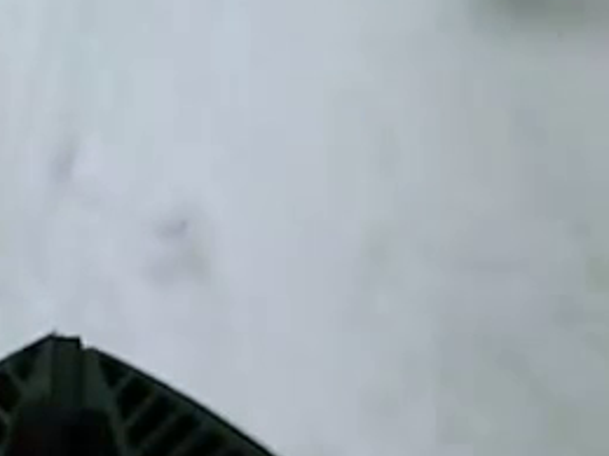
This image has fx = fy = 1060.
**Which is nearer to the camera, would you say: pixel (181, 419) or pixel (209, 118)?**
pixel (181, 419)

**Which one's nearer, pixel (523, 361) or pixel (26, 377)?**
pixel (26, 377)

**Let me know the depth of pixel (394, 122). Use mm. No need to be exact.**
approx. 248 mm

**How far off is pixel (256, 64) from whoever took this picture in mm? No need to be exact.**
approx. 250 mm

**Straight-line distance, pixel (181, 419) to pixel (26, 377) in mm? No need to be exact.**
approx. 21 mm

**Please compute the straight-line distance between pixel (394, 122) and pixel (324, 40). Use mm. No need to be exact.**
approx. 26 mm

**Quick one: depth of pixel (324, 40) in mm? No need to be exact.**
approx. 253 mm

